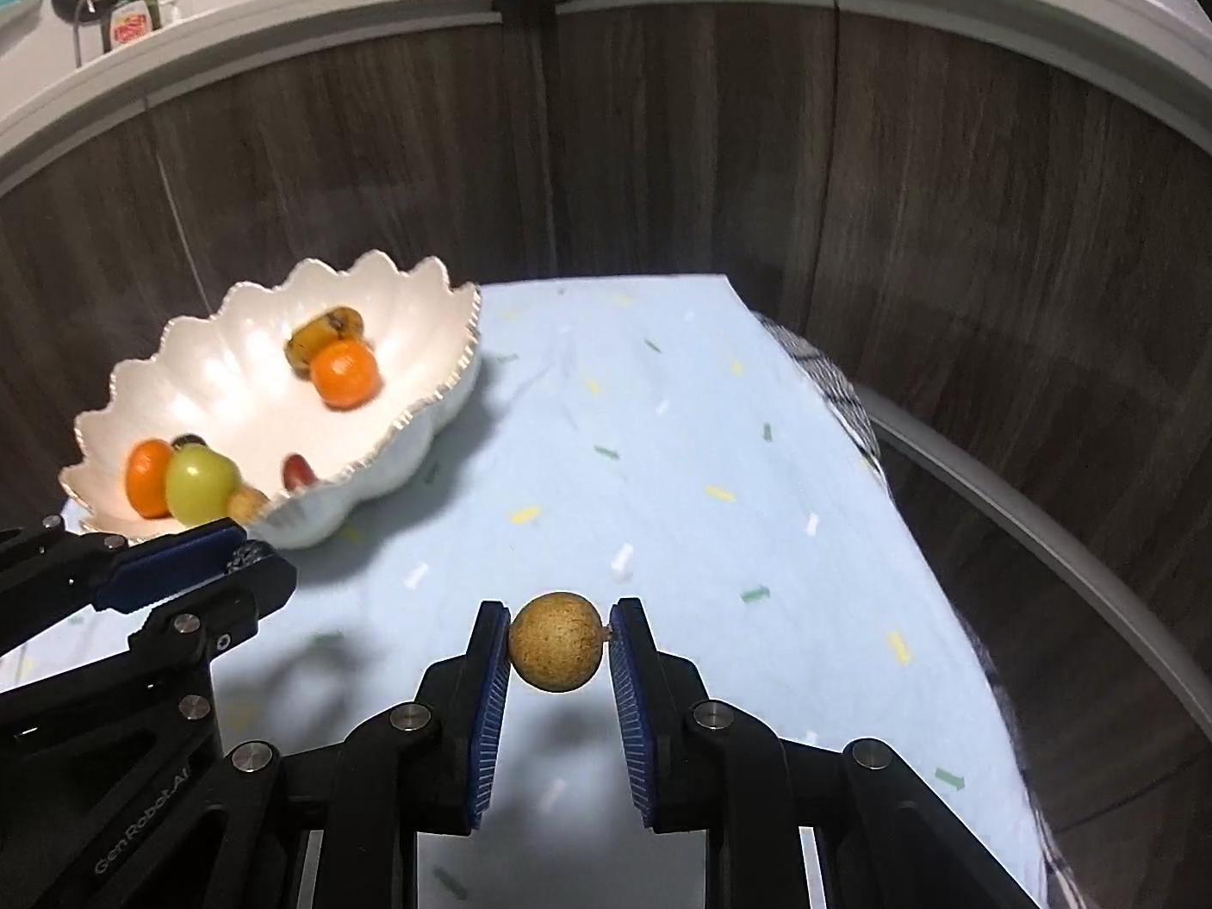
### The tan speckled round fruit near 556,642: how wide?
2cm

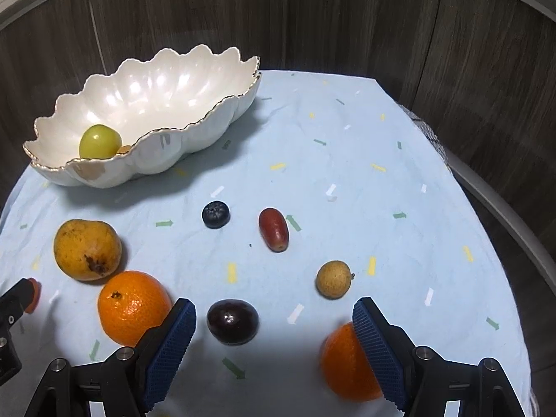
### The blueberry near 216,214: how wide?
2cm

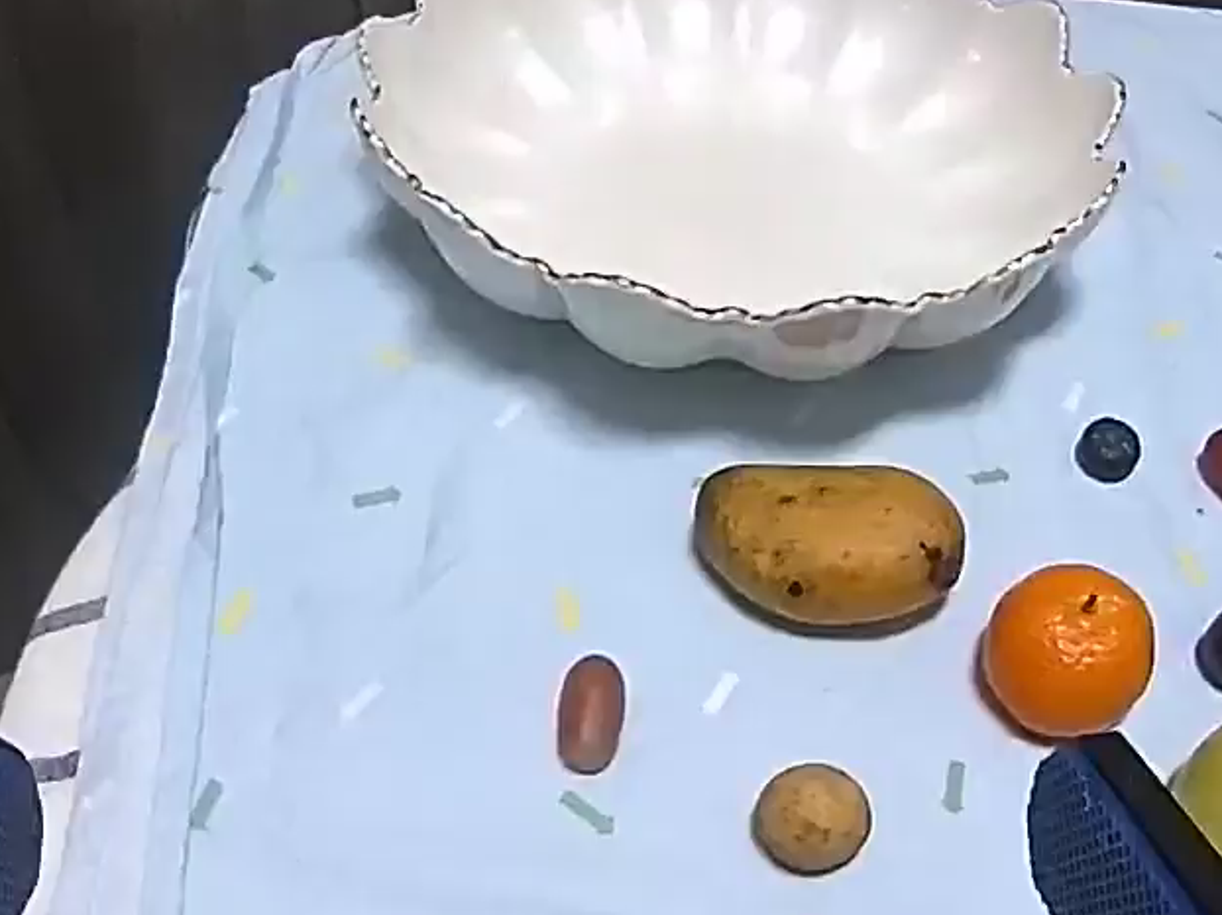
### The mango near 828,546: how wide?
5cm

